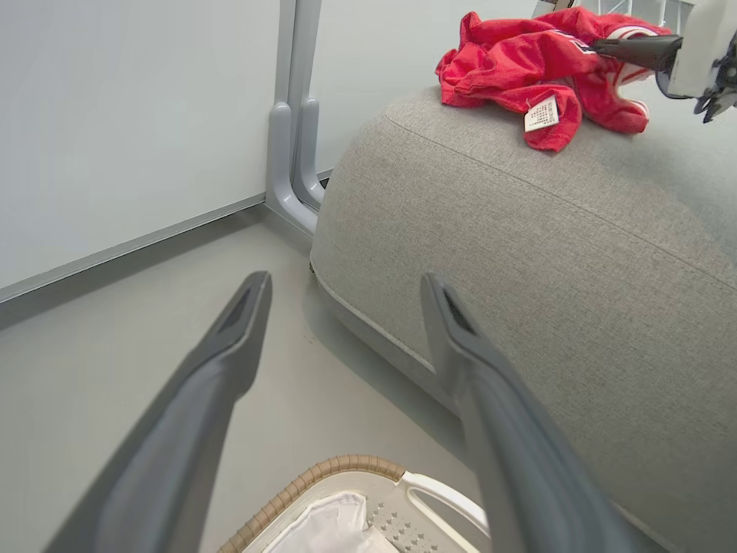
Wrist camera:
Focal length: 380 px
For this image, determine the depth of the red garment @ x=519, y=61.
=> The camera is 13.9 in from the red garment @ x=519, y=61.
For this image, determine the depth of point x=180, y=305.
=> The camera is 21.2 in from point x=180, y=305.
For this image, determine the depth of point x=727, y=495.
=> The camera is 11.7 in from point x=727, y=495.
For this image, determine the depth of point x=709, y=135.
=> The camera is 17.1 in from point x=709, y=135.
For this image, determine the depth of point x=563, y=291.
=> The camera is 12.2 in from point x=563, y=291.
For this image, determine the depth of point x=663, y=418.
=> The camera is 11.9 in from point x=663, y=418.
